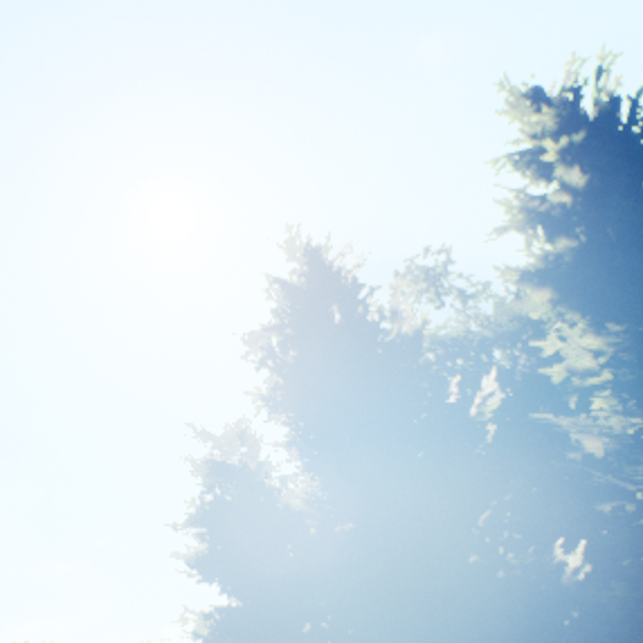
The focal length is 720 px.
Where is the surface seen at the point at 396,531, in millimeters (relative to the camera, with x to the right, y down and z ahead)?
(1190, 3399, 11193)

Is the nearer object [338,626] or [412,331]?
[338,626]

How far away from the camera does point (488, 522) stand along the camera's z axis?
36.8ft

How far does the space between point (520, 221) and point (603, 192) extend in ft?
3.58

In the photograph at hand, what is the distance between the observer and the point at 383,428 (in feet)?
42.0

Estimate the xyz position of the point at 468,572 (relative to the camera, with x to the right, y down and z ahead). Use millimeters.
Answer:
(2164, 3741, 10336)

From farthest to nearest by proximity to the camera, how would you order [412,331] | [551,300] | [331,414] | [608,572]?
[608,572] > [412,331] > [331,414] > [551,300]

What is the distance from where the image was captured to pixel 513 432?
2980 centimetres

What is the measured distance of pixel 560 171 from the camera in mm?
10070

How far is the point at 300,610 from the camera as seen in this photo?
14.7m

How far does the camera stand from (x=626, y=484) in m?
8.59

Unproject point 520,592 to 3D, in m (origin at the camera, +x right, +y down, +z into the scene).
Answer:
(2.74, 3.78, 9.68)

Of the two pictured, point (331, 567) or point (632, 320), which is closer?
point (632, 320)

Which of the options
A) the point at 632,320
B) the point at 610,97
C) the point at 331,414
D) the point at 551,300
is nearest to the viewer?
the point at 632,320

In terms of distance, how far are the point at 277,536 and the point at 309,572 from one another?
367cm

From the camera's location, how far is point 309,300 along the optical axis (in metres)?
14.5

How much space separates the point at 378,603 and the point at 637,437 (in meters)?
4.30

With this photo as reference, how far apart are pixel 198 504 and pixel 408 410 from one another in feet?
20.9

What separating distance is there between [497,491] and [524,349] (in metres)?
6.04

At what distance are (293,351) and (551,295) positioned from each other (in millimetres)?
5604

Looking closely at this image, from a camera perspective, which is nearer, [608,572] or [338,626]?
[338,626]

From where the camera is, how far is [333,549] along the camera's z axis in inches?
439

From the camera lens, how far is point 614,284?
946 centimetres
